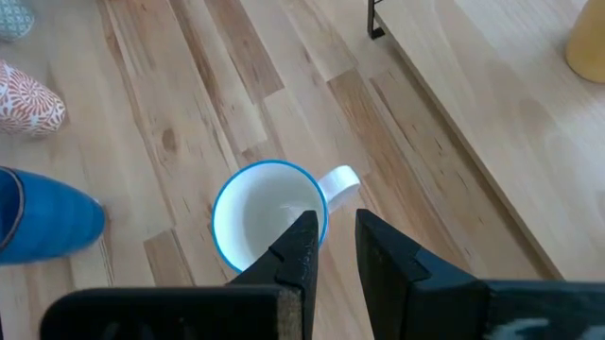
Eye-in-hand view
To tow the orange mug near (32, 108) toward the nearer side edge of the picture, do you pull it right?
no
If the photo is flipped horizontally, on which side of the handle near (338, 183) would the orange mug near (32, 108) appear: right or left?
right
